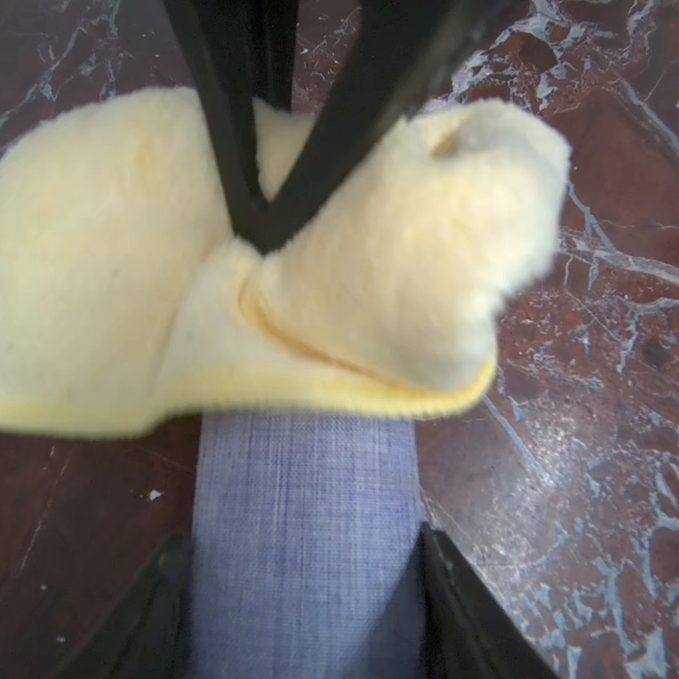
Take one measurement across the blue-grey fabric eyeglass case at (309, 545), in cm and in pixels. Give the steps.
Real size ≈ 5.2 cm
Opposite edges: (193, 545), (416, 545)
Size in pixels = 416 - 193 = 223 px
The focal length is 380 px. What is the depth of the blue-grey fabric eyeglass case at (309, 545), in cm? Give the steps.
Depth = focal length × real size / size in pixels = 380 × 5.2 / 223 = 8.9 cm
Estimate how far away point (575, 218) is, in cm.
16.1
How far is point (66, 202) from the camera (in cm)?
9.6
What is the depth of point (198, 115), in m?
0.096
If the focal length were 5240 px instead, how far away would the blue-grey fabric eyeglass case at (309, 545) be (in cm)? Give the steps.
Depth = focal length × real size / size in pixels = 5240 × 5.2 / 223 = 122.2 cm
